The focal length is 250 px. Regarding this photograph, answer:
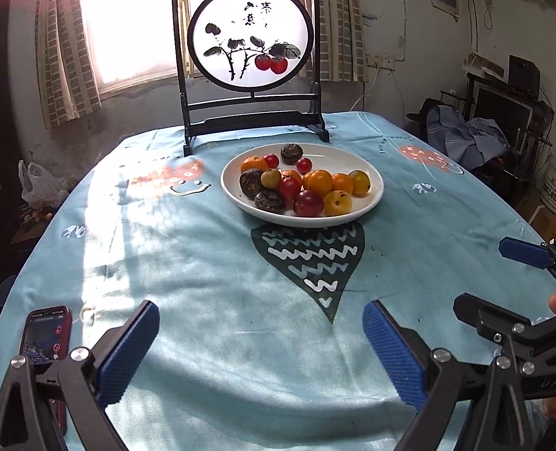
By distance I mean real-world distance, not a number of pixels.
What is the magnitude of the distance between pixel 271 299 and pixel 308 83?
1.222m

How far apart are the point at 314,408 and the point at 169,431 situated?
11.6 centimetres

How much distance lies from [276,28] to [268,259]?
541 mm

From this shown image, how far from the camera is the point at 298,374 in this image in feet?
0.601

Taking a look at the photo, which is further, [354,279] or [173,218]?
[173,218]

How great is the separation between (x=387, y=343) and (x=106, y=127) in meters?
1.427

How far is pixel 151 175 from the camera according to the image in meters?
0.447

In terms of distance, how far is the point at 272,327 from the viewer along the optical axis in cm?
22.2

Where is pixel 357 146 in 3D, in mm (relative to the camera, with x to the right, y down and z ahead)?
(190, -187, 563)

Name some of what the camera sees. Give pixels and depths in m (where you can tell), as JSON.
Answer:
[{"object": "painted screen", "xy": [251, 57], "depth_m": 0.518}, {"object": "fruit", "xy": [288, 188], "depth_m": 0.338}, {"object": "phone", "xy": [47, 335]}, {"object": "white plate", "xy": [374, 197], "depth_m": 0.357}, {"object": "table", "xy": [198, 265], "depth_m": 0.282}]

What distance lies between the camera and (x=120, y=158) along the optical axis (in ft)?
1.779

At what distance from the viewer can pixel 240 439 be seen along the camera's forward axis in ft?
0.448

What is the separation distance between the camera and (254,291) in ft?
0.835

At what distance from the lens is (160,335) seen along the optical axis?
0.207 m

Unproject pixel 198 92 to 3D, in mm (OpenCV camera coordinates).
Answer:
(-377, -649, 1066)

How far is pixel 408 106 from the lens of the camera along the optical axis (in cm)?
127.7

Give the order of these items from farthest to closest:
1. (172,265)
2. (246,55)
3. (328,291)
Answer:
1. (246,55)
2. (172,265)
3. (328,291)

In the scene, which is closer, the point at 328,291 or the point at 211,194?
the point at 328,291
